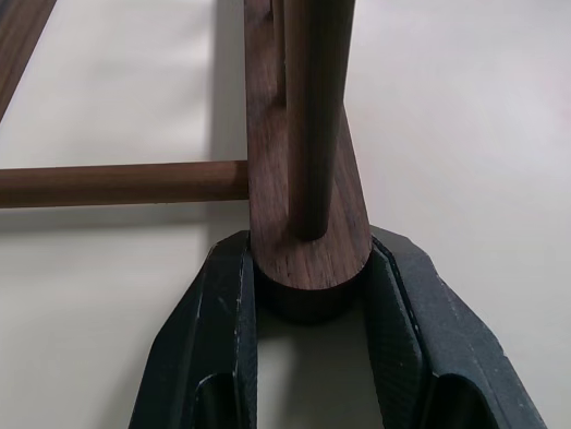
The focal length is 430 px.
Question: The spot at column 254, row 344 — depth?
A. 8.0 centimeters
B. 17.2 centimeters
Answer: A. 8.0 centimeters

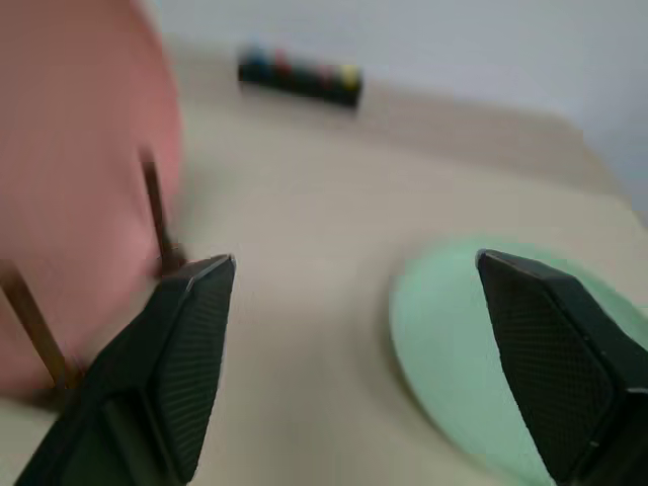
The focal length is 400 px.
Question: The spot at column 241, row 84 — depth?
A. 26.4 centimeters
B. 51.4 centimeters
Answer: B. 51.4 centimeters

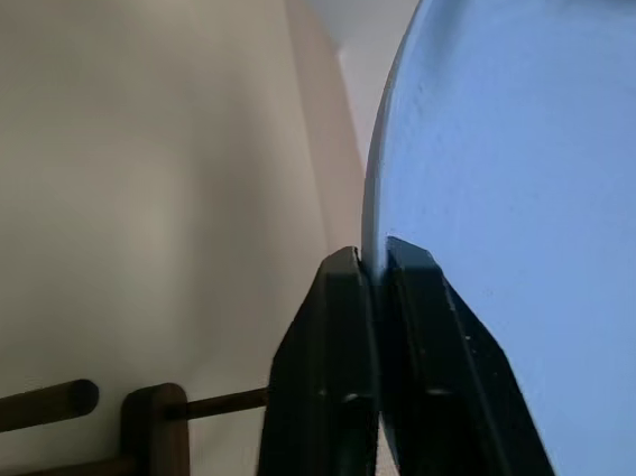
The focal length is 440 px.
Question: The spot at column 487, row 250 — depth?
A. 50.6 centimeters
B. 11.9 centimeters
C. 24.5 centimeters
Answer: B. 11.9 centimeters

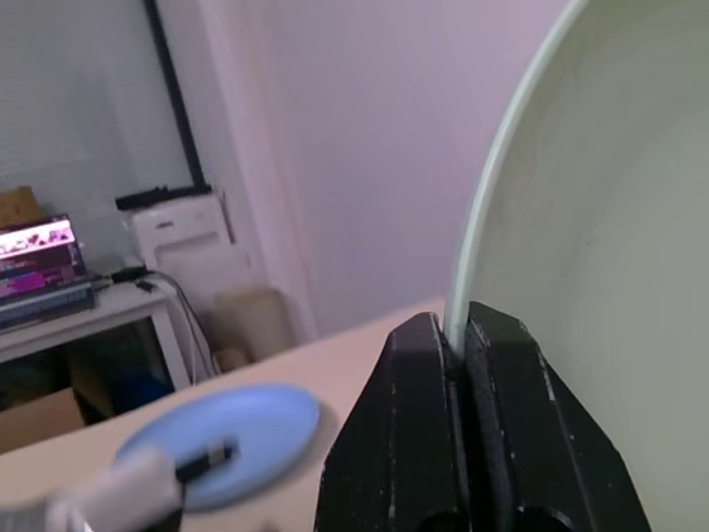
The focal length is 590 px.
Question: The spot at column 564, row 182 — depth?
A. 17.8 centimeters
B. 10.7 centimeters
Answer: B. 10.7 centimeters

